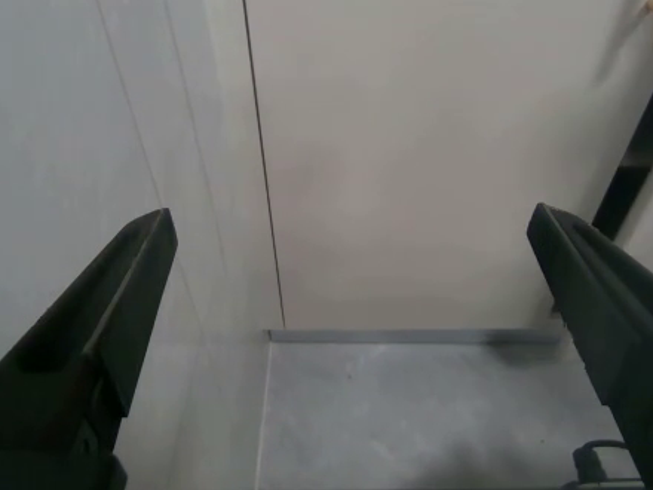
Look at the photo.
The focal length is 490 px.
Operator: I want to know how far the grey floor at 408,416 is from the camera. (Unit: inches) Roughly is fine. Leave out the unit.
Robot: 30
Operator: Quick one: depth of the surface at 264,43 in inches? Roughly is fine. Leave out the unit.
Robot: 17
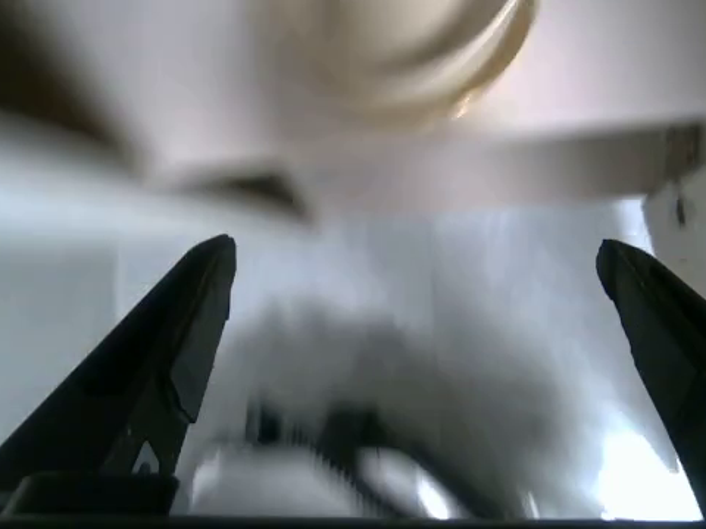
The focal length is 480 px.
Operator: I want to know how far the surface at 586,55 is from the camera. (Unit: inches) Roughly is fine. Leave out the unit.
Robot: 10
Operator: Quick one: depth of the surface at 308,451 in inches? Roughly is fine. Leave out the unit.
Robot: 20
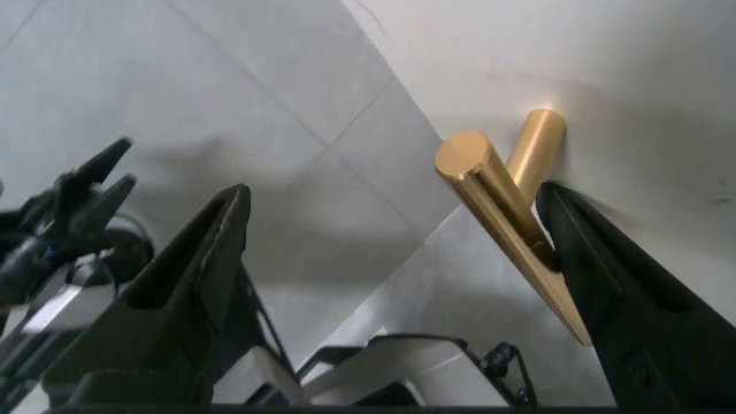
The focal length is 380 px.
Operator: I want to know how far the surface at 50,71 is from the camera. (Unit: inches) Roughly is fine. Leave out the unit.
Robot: 18
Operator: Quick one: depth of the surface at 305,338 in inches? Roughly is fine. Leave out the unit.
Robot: 37
